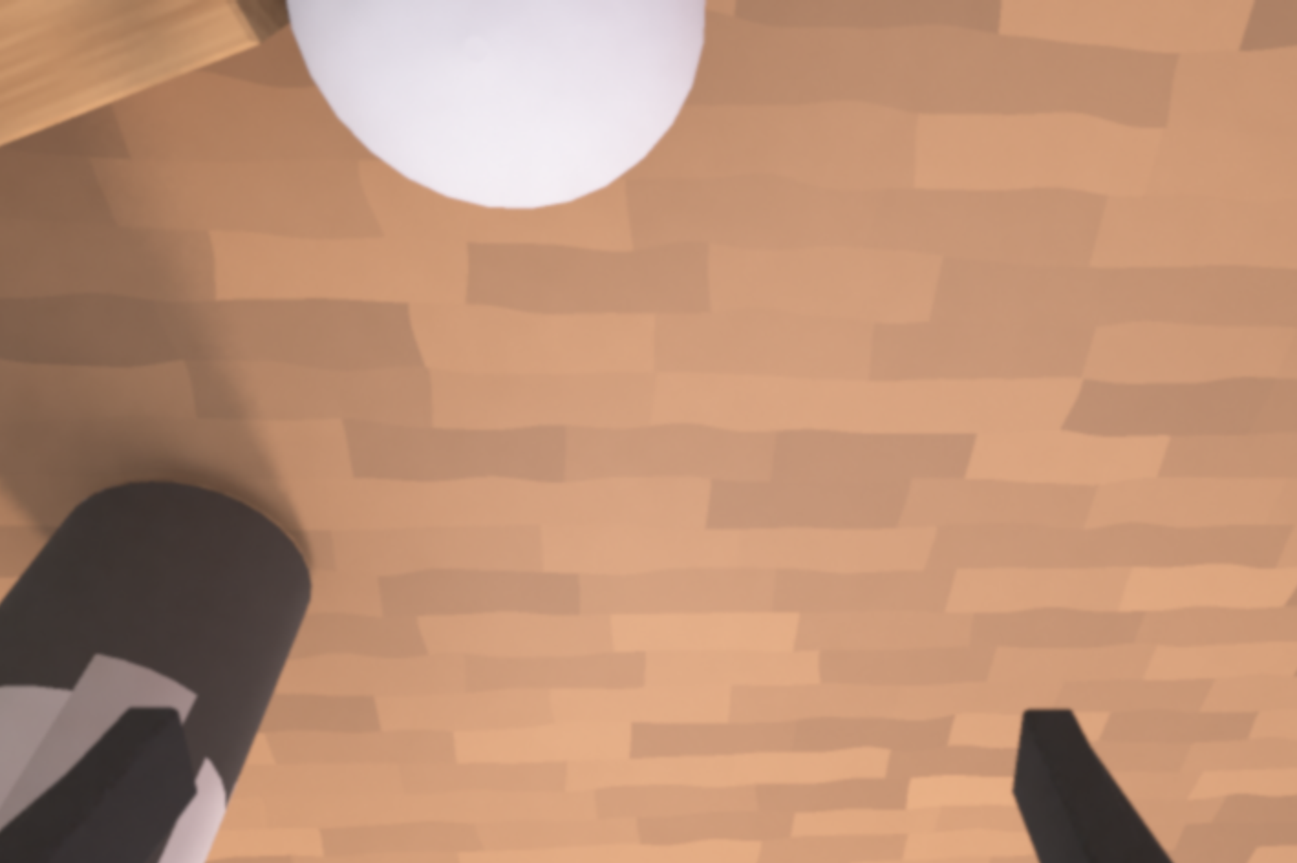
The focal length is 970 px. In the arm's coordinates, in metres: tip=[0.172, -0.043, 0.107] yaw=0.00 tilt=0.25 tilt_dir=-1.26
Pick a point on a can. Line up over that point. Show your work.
Can: pixel (139, 637)
Where the gripper would land: (623, 356)
Offset right in the picture ≈ -0.087 m
Offset up in the picture ≈ -0.028 m
Picture right, in the arm's axes = (cos(yaw), sin(yaw)) = (cos(0.00), sin(0.00)) = (1.000, 0.000)
Picture up, in the arm's axes = (-sin(yaw), cos(yaw)) = (0.000, 1.000)
Move = offset right × picture right + offset up × picture up = -0.087 × (1.000, 0.000) + (-0.028) × (0.000, 1.000) = (-0.087, -0.028) m
Goal = tip + move = (0.172, -0.043) + (-0.087, -0.028) = (0.085, -0.071) m
Length of the move = √((-0.087)² + (-0.028)²) = 0.091 m
Already lined up (within 0.02 m)? 0.091 ≥ 0.02, so no
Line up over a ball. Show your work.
Ball: pixel (503, 86)
Where the gripper would land: (623, 356)
Offset right in the picture ≈ -0.009 m
Offset up in the picture ≈ 0.070 m
Picture right, in the arm's axes = (cos(yaw), sin(yaw)) = (cos(0.00), sin(0.00)) = (1.000, 0.000)
Picture up, in the arm's axes = (-sin(yaw), cos(yaw)) = (0.000, 1.000)
Move = offset right × picture right + offset up × picture up = -0.009 × (1.000, 0.000) + 0.070 × (0.000, 1.000) = (-0.009, 0.070) m
Goal = tip + move = (0.172, -0.043) + (-0.009, 0.070) = (0.163, 0.027) m
Length of the move = √((-0.009)² + 0.070²) = 0.071 m
Already lined up (within 0.02 m)? 0.071 ≥ 0.02, so no
